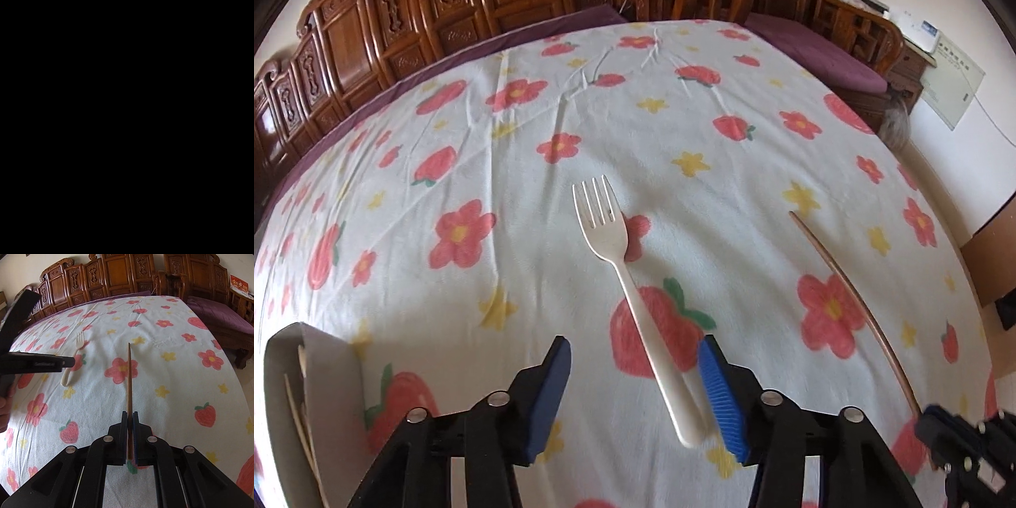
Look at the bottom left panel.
Relative to the camera, the brown wooden chopstick at (129, 379) sits at a depth of 17.1 centimeters.
Relative to the camera, the fork at (80, 342) sits at a depth of 27.7 centimeters.
The straight-line distance between point (130, 335) and the brown wooden chopstick at (129, 379) is 13.3 centimeters.
Relative to the camera, point (90, 410) sits at a depth of 16.2 centimeters.
Point (82, 383) appears at a camera distance of 19.4 centimeters.
Along the optical axis, point (130, 335) is offset behind point (78, 400) by 8.2 centimeters.
Along the camera's viewing axis, point (88, 340) is 27.4 centimeters out.
